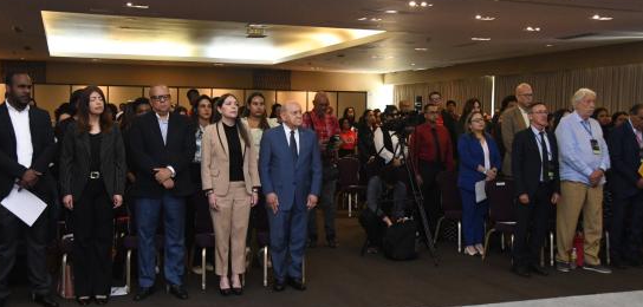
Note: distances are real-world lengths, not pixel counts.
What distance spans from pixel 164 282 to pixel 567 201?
3.67 metres

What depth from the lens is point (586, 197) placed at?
6416mm

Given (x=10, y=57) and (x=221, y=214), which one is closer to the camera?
(x=221, y=214)

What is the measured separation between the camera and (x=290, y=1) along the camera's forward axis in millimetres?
9956

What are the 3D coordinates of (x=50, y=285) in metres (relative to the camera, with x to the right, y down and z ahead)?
(-2.06, 1.00, 5.17)

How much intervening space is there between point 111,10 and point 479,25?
6.28 meters

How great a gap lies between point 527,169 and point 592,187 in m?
0.69

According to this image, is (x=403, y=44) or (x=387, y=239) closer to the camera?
(x=387, y=239)

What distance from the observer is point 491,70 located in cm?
1962

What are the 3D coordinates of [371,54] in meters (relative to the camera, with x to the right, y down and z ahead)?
(1.28, -2.52, 17.70)

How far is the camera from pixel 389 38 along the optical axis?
14235mm

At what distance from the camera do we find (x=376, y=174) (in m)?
7.64

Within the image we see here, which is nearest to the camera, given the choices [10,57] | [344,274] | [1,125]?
[1,125]

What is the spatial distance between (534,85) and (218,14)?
9918 millimetres

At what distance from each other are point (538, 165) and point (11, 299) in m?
4.51

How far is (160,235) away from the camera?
5.56m

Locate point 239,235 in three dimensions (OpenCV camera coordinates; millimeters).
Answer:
(-656, 656, 5487)

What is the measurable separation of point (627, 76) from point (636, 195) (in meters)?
9.63

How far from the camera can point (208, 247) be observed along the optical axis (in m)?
5.96

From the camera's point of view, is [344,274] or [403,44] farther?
[403,44]

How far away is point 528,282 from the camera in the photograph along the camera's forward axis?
611cm

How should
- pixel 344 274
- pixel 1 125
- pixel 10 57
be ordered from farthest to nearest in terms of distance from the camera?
pixel 10 57 → pixel 344 274 → pixel 1 125

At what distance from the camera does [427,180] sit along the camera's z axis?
7723mm
